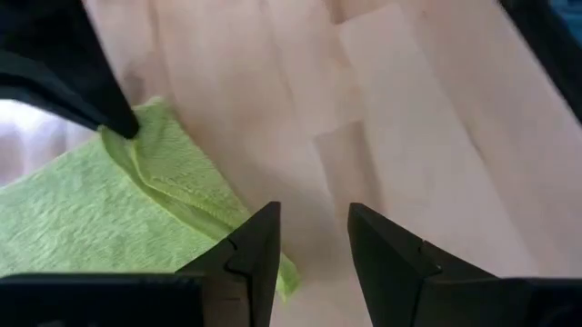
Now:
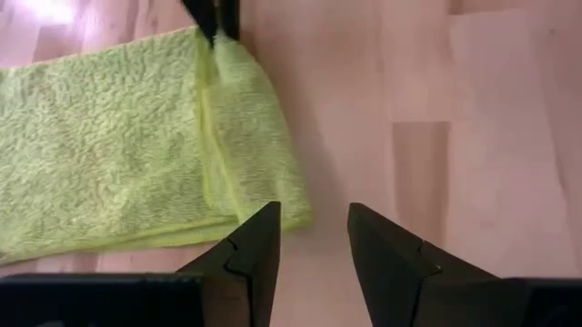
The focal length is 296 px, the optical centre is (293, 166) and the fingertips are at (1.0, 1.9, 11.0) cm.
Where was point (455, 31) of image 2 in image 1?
[344, 38]
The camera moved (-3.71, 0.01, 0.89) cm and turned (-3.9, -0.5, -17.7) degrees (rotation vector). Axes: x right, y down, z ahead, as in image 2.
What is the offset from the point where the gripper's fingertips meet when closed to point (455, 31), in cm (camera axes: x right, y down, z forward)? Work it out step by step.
Match in image 1: (344, 38)
Lens distortion: small
With the camera's turn undone = (344, 38) rotated by (3.9, 0.5, 17.7) degrees = (389, 36)
Shift in x = 389 − 455 = -66 px
Pixels from centre = 389 − 293 = 96 px
Depth = (focal length × move right − pixels from centre × move ahead) / shift = (296 × (-3.71) − 96 × 0.89) / (-66) = (-1098.16 − 85.44) / (-66) = -1183.6 / (-66) = 17.9 cm
Right of the camera ≈ 9.9 cm
Down from the camera ≈ -8.3 cm
From the fingertips = (right, down, depth) − fingertips = (9.9, -8.3, 17.9) − (1.0, 1.9, 11.0) = (8.9, -10.2, 6.9) cm
If I closed now, would that point be between the fingertips? no
